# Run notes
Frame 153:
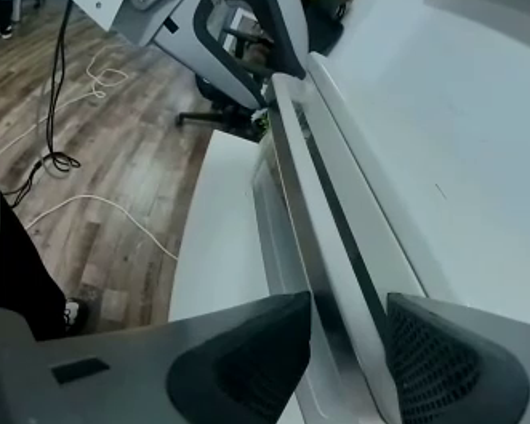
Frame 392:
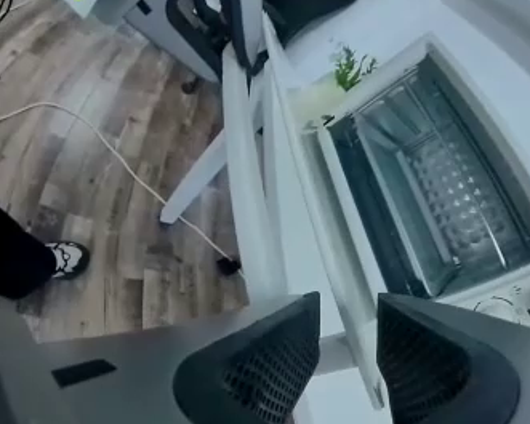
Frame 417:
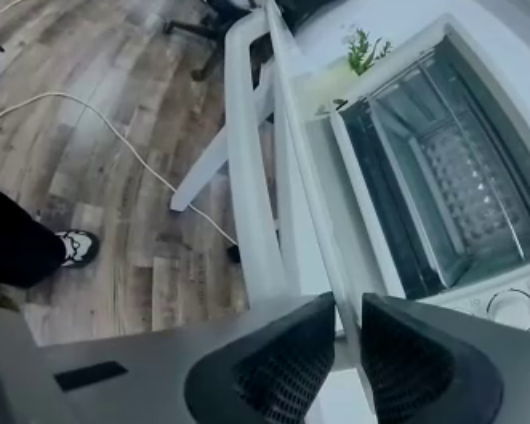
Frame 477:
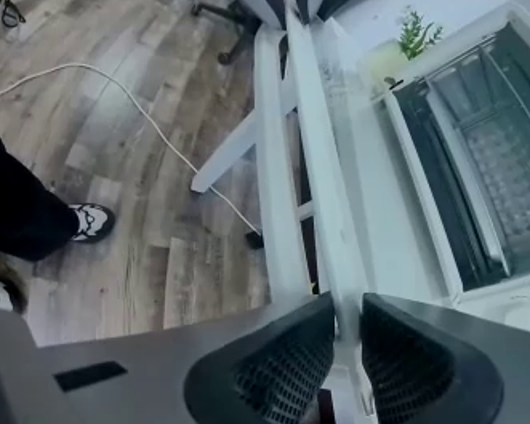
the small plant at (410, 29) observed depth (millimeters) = 298
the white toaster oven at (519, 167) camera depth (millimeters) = 285
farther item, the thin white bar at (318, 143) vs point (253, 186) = point (253, 186)
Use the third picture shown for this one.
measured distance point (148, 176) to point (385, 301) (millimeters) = 1038
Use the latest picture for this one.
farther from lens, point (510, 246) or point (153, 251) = point (153, 251)
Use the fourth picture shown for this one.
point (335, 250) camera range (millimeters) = 117
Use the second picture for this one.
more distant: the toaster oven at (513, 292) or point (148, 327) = point (148, 327)
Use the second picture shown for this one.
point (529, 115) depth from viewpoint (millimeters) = 394
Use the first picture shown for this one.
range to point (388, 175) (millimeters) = 121
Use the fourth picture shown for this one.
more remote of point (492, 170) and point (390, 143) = point (492, 170)
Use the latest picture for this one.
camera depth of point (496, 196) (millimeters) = 325
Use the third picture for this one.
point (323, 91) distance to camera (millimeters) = 438
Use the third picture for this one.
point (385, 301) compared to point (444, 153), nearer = point (385, 301)
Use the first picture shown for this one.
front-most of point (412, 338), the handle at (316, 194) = point (412, 338)
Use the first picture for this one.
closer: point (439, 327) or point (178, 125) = point (439, 327)
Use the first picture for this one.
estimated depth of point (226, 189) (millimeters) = 433
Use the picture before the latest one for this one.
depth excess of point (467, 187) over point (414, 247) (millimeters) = 86
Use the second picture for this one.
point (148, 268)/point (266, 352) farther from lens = point (148, 268)
